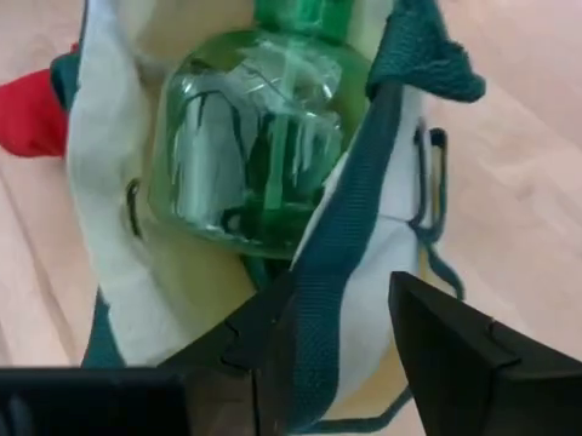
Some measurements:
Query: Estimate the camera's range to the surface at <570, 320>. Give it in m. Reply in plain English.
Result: The camera is separated from the surface at <570, 320> by 0.197 meters.
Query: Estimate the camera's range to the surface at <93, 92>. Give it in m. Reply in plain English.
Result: The camera is separated from the surface at <93, 92> by 0.149 meters.
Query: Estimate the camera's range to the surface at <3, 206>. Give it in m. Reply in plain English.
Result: The camera is separated from the surface at <3, 206> by 0.329 meters.
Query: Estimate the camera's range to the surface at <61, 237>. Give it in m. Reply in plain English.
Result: The camera is separated from the surface at <61, 237> by 0.303 meters.
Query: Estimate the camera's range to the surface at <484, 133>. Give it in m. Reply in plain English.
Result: The camera is separated from the surface at <484, 133> by 0.239 meters.
